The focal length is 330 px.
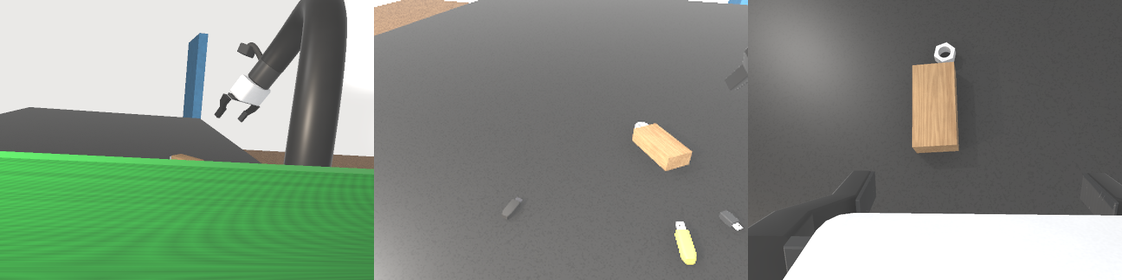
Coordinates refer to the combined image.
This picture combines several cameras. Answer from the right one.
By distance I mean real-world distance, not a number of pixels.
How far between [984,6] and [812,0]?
0.198 m

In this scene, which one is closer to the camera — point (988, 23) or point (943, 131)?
point (943, 131)

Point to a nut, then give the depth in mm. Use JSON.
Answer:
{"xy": [944, 49], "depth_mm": 332}

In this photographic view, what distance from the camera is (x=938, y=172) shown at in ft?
0.994

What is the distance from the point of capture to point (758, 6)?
1.285 ft

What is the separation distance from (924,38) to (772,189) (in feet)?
0.704

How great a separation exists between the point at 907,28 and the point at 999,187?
19.3cm

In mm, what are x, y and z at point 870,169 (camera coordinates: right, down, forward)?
(-61, 28, 313)

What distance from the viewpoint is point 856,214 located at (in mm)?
83

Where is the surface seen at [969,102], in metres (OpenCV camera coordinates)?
(0.034, -0.036, 0.317)

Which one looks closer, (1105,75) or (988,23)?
(1105,75)

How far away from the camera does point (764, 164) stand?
13.06 inches

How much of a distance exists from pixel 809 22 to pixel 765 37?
5.4cm

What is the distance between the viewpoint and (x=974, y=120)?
0.312 m

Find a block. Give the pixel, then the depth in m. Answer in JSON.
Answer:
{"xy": [935, 108], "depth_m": 0.298}

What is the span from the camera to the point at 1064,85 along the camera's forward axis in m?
0.308

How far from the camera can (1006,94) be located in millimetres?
314

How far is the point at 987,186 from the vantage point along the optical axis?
29.3cm
